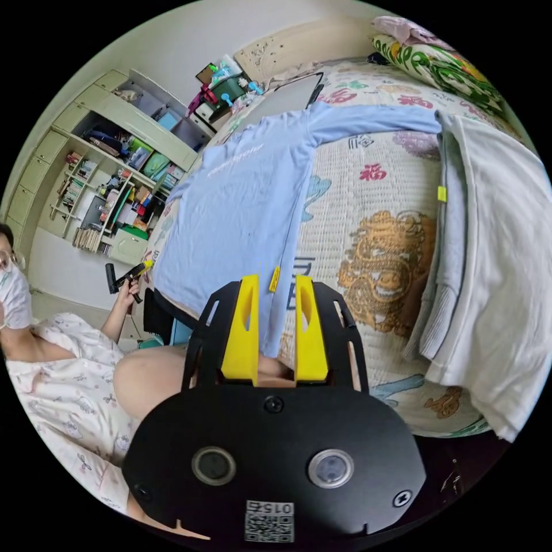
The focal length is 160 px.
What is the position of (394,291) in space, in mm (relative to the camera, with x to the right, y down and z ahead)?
(291, 17, 335)

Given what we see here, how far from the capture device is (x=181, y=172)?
3250 millimetres

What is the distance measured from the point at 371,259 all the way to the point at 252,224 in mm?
427

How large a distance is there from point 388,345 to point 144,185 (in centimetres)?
500.0

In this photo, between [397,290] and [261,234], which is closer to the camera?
[397,290]

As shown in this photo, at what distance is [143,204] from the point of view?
9.662 feet

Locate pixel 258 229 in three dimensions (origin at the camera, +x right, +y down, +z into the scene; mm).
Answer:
(-59, -200, 562)

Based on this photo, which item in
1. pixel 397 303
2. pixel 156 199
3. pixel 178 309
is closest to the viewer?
pixel 397 303

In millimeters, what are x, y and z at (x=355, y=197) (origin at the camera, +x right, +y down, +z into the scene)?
(254, -276, 436)

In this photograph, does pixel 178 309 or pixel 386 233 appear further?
pixel 178 309

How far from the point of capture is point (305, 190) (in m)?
0.53

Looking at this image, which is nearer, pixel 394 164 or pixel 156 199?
pixel 394 164

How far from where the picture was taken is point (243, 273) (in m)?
0.55

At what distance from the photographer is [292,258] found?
1.588 feet

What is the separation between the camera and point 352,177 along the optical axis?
0.45 meters

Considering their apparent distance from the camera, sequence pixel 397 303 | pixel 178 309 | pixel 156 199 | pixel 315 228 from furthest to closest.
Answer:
pixel 156 199, pixel 178 309, pixel 315 228, pixel 397 303

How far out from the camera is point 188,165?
10.663 ft

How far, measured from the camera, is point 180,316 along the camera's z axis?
0.82 m

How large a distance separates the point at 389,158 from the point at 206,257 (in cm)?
84.3

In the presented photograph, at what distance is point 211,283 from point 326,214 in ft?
1.65

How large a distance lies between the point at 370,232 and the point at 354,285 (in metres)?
0.16

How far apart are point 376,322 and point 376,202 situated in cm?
34.5

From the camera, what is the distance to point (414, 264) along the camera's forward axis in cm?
31.7
